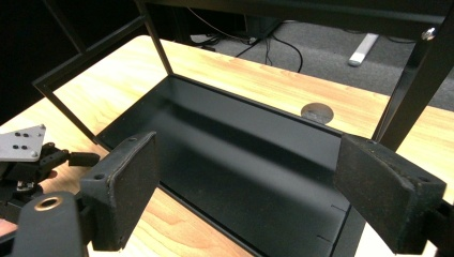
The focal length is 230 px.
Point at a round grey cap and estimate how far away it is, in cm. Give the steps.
Position in the image: (317, 111)
Edge pixels: (303, 107), (333, 117)
Apparent size = sqrt((333 - 303)**2 + (117 - 107)**2) = 32 px
Physical size ~ 4.6 cm
Distance = focal length * physical size / apparent size = 230 * 4.6 / 32 = 33.1 cm
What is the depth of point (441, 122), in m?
0.299
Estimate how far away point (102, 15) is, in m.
1.144
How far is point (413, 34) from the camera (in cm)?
17.4
